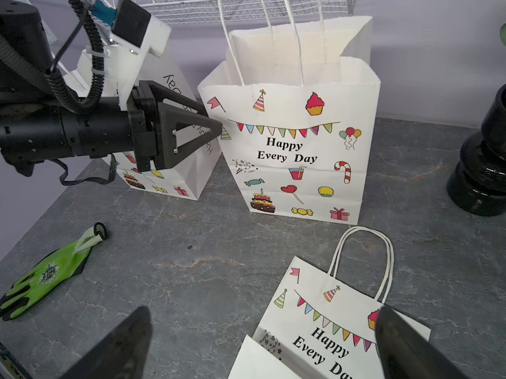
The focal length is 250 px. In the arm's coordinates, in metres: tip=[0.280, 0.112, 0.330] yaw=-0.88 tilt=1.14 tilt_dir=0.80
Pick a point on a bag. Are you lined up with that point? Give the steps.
Bag: pixel (291, 90)
Where the gripper would land if lowered vertically: (313, 370)
Error right in the picture ≈ 0.019 m (measured in the arm's xy plane; from this camera angle, the point appears left of the landing spot)
Error up in the picture ≈ 0.209 m
Picture right, in the arm's axes = (cos(yaw), sin(yaw)) = (cos(-0.88), sin(-0.88)) = (0.637, -0.771)
Picture up, in the arm's axes = (-sin(yaw), cos(yaw)) = (0.771, 0.637)
Move = error right × picture right + error up × picture up = 0.019 × (0.637, -0.771) + 0.209 × (0.771, 0.637) = (0.173, 0.118) m
New position = tip + move = (0.280, 0.112) + (0.173, 0.118) = (0.453, 0.230) m
Length of the move = √(0.173² + 0.118²) = 0.209 m
Lined up (within 0.02 m)? 0.209 ≥ 0.02, so no
